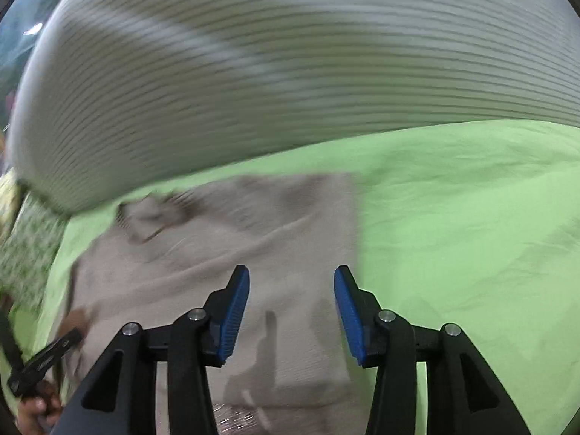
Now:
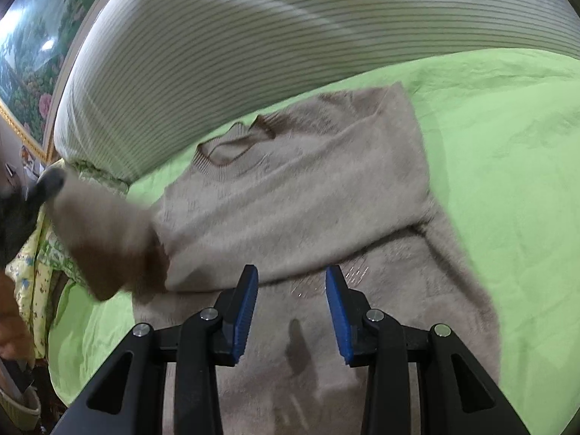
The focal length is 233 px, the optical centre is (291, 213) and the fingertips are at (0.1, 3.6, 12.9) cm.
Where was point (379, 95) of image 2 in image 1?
[320, 188]
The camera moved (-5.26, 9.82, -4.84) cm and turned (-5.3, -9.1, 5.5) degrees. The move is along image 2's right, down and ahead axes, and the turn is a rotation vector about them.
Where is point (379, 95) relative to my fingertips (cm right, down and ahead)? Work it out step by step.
In image 1: (320, 188)
Lens distortion: too large to triangulate
Estimated depth ≈ 23.5 cm
Right of the camera ≈ 10.3 cm
Down from the camera ≈ -13.9 cm
From the fingertips = (right, down, depth) − fingertips = (10.3, -13.9, 23.5) − (0.1, 3.6, 12.9) = (10.2, -17.5, 10.6) cm
If I closed now, would that point be between the fingertips? no
